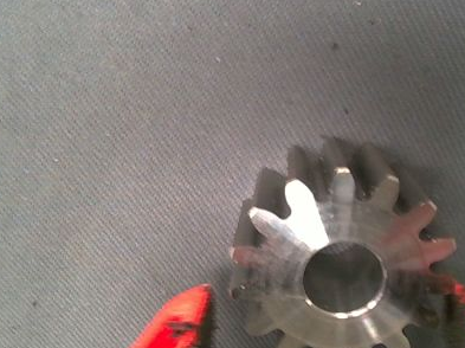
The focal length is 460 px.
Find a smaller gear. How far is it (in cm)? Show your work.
Location: (340, 263)
Edge pixels: (238, 228), (447, 286)
Span in pixels = √((447 - 238)² + (286 - 228)²) = 217 px
Physical span ≈ 4.1 cm
Depth = focal length · physical span / span in pixels = 460 · 4.1 / 217 = 8.7 cm
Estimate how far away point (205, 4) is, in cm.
9.1
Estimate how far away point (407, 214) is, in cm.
7.9
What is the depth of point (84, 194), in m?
0.102
